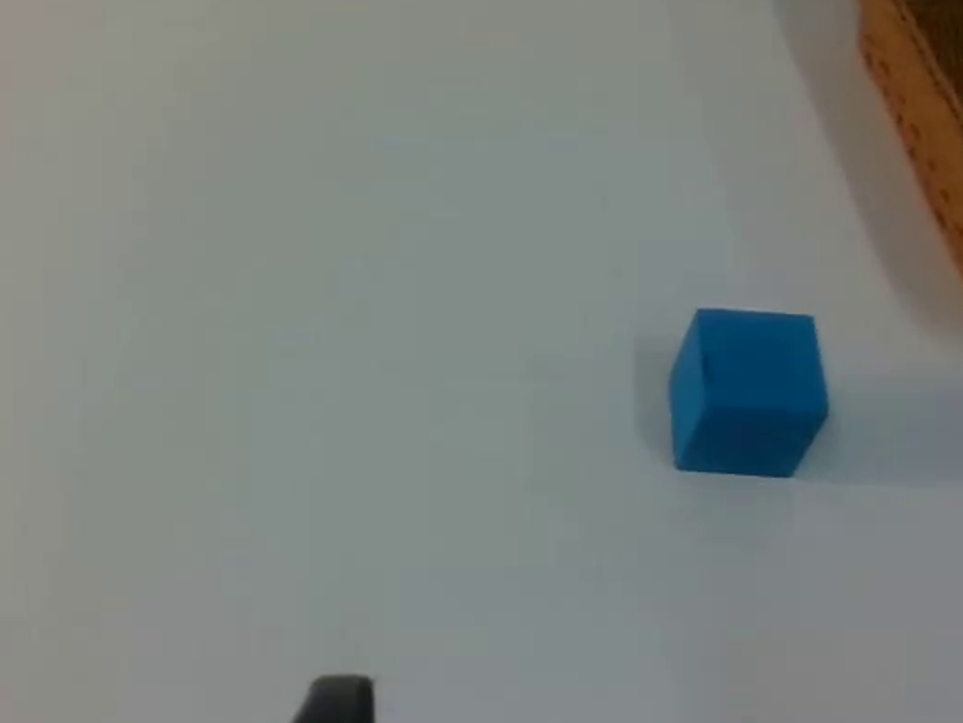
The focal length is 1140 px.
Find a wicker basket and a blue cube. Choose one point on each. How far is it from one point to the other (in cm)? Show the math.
Wicker basket: at (947, 88), depth ≈ 53.6 cm
Blue cube: at (748, 398), depth ≈ 44.9 cm
Gap across the image ≈ 18.9 cm
Depth gap = 53.6 - 44.9 = 8.7 cm
Total distance = sqrt(gap across the image^2 + depth gap^2) = sqrt(18.9^2 + 8.7^2) = 20.8 cm
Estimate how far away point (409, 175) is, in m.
0.58
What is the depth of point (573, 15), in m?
0.67
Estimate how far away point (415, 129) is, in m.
0.60
